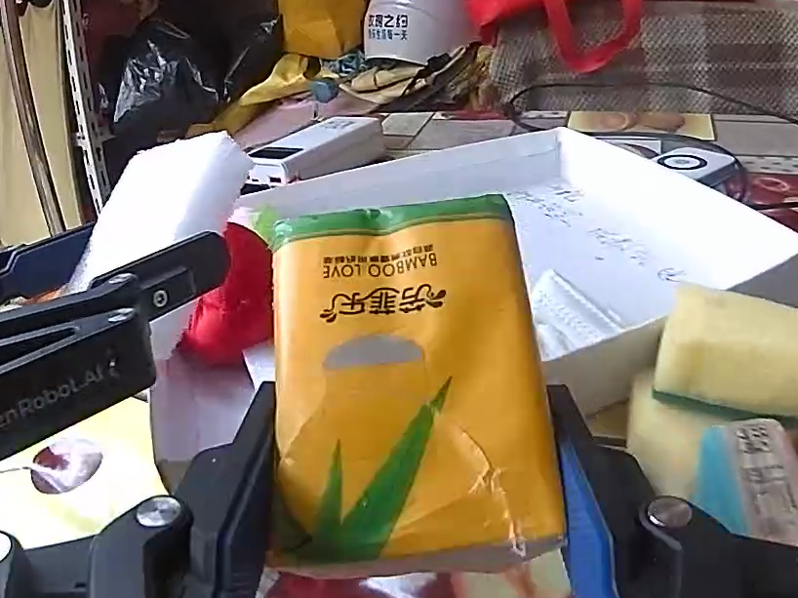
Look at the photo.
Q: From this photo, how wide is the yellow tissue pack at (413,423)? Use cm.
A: 4.7 cm
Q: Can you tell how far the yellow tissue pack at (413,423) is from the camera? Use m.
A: 0.098 m
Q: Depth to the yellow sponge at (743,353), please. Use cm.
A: 17.1 cm
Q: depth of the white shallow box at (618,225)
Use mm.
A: 373 mm
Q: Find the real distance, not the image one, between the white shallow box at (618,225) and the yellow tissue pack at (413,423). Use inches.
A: 12.1 in
